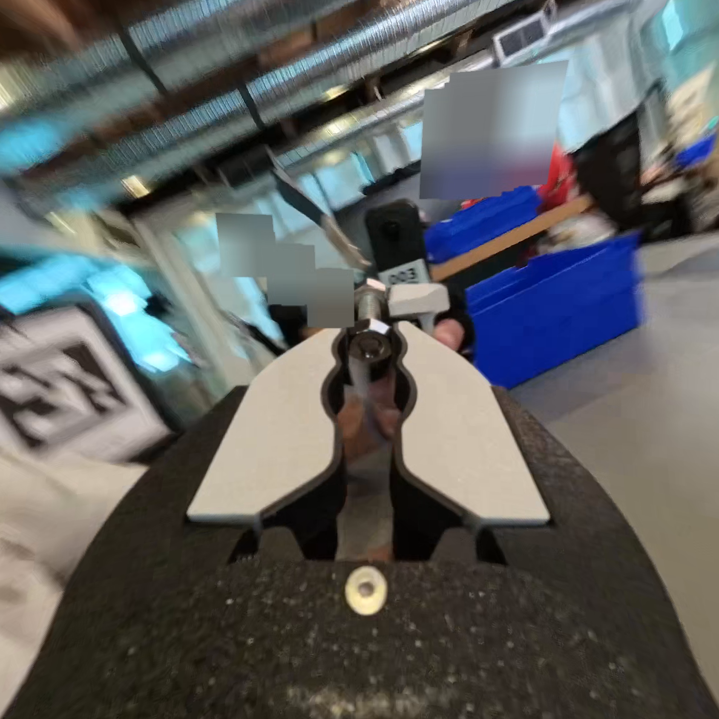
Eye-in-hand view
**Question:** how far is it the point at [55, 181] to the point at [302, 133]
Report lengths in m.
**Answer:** The distance is about 2.68 metres.

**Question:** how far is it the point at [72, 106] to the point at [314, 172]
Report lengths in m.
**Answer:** The distance is about 3.04 metres.

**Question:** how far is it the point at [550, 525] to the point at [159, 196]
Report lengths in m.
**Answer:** The distance is about 5.35 metres.

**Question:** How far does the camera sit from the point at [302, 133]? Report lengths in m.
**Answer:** Roughly 4.34 metres.

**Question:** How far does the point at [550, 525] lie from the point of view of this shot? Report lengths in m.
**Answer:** That's 0.06 metres.

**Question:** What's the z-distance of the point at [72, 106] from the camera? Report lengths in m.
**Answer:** Looks like 2.29 metres.

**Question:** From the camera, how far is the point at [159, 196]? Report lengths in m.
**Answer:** Depth: 4.32 metres.

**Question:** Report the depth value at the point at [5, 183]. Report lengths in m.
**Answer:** About 2.94 metres from the camera.

